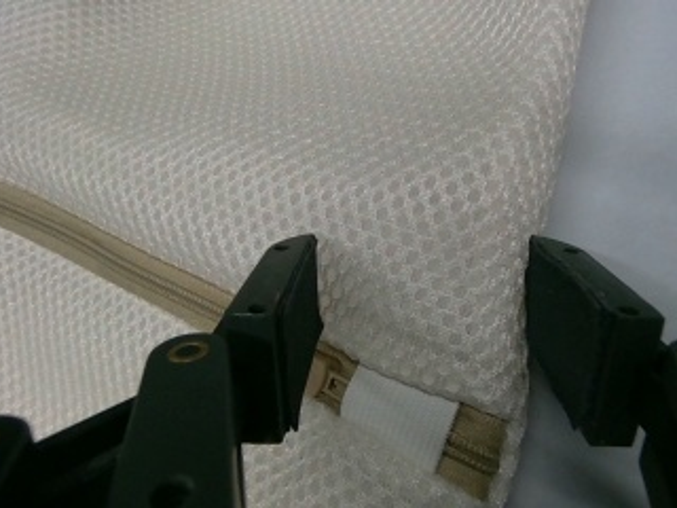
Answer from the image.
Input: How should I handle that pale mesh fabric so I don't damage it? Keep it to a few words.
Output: Gently, avoiding snags
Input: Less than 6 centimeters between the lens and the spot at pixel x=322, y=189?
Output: nope
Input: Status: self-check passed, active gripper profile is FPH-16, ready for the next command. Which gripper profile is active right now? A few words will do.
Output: FPH-16
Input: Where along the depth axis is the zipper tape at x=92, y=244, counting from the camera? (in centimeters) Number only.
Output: 14.9
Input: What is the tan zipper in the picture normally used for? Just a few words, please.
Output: Opening and closing the fabric
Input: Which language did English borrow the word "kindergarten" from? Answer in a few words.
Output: From German
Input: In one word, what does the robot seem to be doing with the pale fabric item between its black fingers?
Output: Grasping
